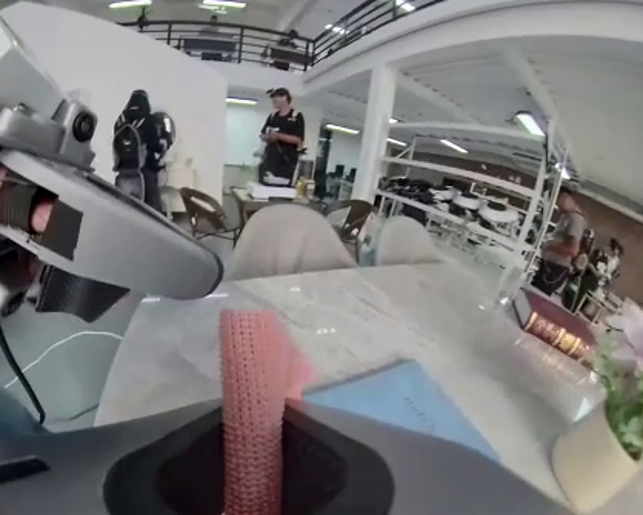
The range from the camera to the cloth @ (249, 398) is 6.7 centimeters.
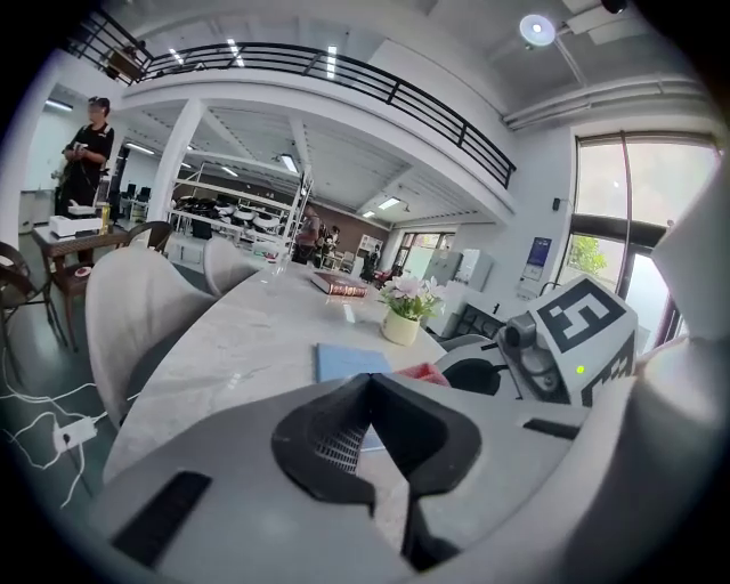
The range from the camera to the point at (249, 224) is 195.4 centimeters.
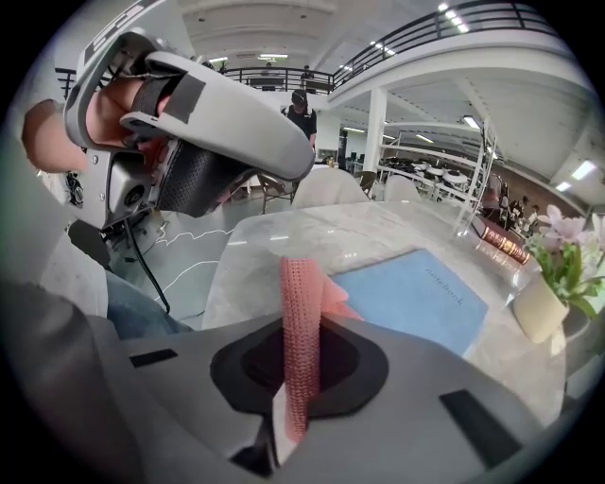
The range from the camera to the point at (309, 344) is 7.0 centimeters.
